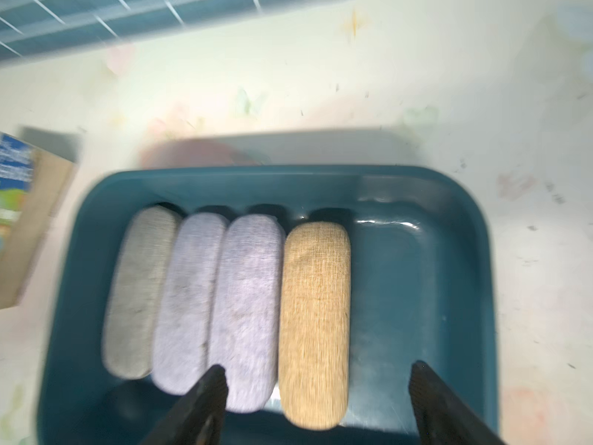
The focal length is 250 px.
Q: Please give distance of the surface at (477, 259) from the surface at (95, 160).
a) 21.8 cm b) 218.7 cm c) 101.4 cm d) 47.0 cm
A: d) 47.0 cm
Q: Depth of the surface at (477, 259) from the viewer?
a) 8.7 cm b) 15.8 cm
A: b) 15.8 cm
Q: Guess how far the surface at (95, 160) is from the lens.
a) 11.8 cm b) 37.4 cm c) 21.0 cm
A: b) 37.4 cm
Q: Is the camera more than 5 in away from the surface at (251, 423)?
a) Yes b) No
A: a) Yes
